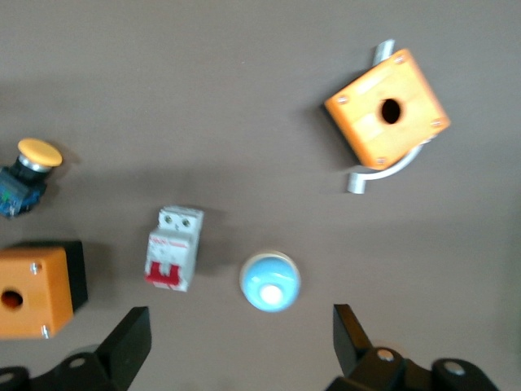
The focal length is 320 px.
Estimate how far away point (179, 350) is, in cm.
37.6
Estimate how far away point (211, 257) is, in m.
0.357
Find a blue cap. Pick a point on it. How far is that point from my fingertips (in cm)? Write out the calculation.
Where the fingertips would meet: at (241, 311), depth ≈ 16.4 cm
Blue cap: at (270, 283), depth ≈ 32.2 cm
Forward = object depth − fingertip depth = 32.2 − 16.4 = 15.8 cm
Right of the fingertips ≈ 1.9 cm
Down from the fingertips ≈ 2.8 cm
Distance = √(forward² + right² + down²) = √(15.8² + 1.9² + 2.8²) = 16.2 cm
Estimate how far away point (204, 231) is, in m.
0.352
